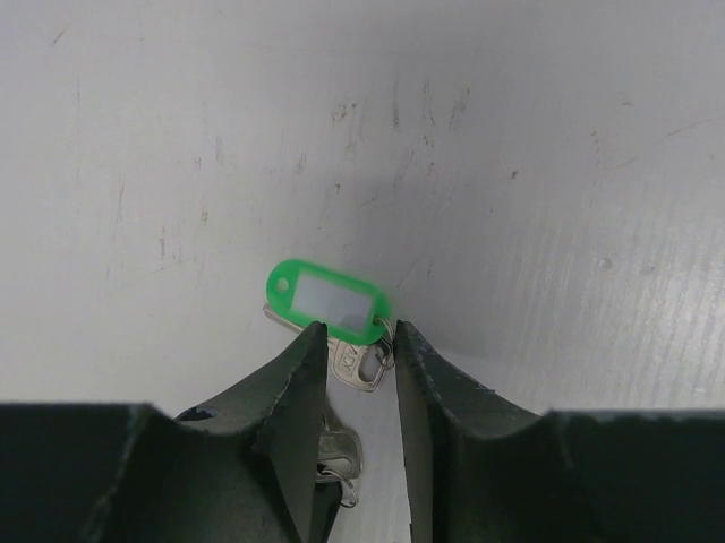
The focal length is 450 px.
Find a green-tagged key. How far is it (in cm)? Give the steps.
Position in the image: (306, 291)
Edges: (267, 280), (386, 322)
Size in pixels = √((386 - 267)² + (322 - 280)²) = 126 px
Physical size ≈ 4.7 cm
Distance = focal length × physical size / size in pixels = 450 × 4.7 / 126 = 16.8 cm
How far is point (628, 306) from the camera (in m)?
0.12
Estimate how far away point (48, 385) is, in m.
0.23
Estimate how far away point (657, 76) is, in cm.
11.5
